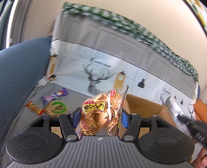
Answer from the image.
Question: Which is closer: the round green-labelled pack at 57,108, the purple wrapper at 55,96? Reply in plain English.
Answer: Going with the round green-labelled pack.

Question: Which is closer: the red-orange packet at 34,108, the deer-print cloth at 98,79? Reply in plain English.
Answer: Going with the red-orange packet.

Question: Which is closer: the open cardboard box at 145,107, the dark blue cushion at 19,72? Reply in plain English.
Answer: Going with the dark blue cushion.

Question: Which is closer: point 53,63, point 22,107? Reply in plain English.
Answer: Going with point 22,107.

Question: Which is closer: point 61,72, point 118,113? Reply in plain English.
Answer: Going with point 118,113.

